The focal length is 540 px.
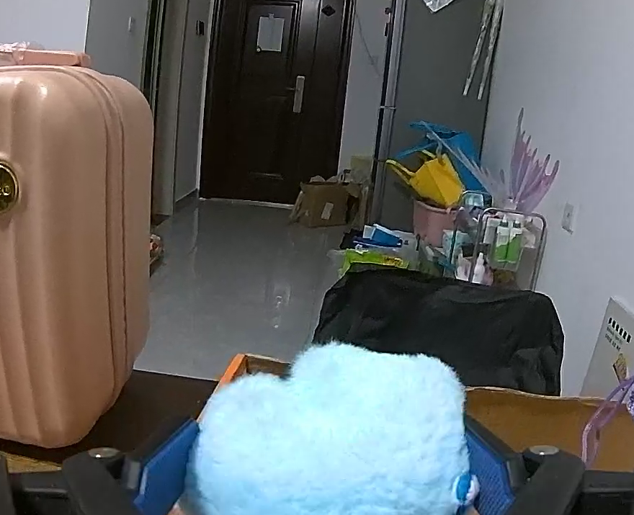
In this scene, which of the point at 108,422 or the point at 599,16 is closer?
the point at 108,422

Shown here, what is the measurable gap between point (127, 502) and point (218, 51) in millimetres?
4701

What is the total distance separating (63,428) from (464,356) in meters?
0.896

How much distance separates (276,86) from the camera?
4.423 metres

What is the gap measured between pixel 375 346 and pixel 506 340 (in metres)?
0.269

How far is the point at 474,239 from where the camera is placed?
1.868 meters

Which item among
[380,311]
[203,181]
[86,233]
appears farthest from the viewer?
[203,181]

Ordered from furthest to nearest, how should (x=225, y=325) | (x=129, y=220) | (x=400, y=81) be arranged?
(x=400, y=81)
(x=225, y=325)
(x=129, y=220)

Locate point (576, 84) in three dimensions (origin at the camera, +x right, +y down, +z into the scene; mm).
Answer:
(875, -603, 1625)

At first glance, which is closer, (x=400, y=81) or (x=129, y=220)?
(x=129, y=220)

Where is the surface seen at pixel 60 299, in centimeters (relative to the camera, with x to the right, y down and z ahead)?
(-13.9, 2.1, 26.8)

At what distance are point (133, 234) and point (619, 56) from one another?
1.506 metres

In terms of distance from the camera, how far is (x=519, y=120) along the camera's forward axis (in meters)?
2.189

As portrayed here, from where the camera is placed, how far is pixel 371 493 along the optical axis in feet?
0.368

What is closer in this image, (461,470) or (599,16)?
(461,470)

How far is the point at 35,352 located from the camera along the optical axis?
10.71 inches

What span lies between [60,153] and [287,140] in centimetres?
441.3

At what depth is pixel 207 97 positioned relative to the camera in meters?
4.456

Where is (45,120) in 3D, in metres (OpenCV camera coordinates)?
(-0.135, -0.070, 0.239)

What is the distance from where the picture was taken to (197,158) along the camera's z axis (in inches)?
180.55

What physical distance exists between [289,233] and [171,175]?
0.954 meters

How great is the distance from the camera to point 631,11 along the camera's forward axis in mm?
1227

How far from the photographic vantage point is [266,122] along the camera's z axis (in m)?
4.516
